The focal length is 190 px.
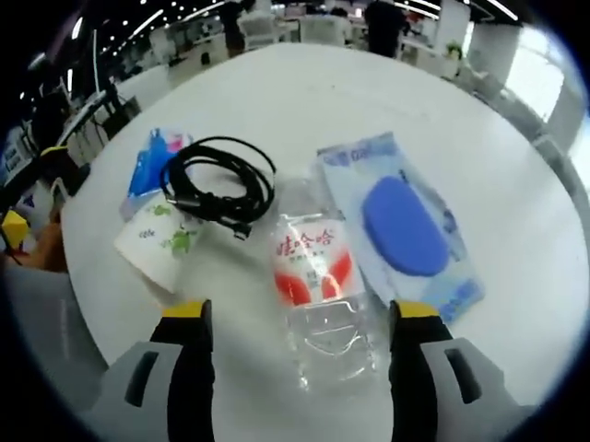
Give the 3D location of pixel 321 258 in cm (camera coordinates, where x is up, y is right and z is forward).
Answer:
(-2.3, 1.2, 10.6)

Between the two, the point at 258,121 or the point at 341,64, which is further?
the point at 341,64

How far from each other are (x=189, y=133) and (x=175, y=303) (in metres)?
0.27

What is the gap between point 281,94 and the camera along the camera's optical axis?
318 millimetres

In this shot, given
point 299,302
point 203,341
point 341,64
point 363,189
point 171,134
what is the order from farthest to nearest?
point 341,64 → point 171,134 → point 363,189 → point 299,302 → point 203,341

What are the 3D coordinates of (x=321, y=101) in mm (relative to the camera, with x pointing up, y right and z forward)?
(201, 38, 297)

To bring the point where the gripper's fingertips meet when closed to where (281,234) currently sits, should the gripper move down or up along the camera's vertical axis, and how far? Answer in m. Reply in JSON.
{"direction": "up", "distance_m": 0.045}

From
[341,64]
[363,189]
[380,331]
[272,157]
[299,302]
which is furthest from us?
[341,64]

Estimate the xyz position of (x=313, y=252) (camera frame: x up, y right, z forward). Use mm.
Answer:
(-20, 8, 108)

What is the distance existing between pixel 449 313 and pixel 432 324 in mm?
75

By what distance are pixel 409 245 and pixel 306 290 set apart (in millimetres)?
106

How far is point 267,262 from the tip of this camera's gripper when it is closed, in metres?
0.05

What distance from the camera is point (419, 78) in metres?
0.45

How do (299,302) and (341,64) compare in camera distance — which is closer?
(299,302)

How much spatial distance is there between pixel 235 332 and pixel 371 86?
496 mm

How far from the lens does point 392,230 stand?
15.6cm

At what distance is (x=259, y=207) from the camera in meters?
0.16

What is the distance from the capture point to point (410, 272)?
0.14 m

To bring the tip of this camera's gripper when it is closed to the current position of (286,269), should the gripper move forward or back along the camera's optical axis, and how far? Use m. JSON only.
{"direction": "back", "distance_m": 0.023}

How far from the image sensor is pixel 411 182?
0.19 meters

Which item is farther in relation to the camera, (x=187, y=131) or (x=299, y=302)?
(x=187, y=131)

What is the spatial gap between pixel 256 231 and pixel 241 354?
10.8 centimetres

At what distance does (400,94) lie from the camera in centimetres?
33.7

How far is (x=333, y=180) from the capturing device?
0.19m

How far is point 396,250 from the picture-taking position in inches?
5.78

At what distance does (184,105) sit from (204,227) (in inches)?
14.06

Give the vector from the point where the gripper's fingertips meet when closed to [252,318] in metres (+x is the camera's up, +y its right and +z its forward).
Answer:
(-0.023, -0.048, 0.007)
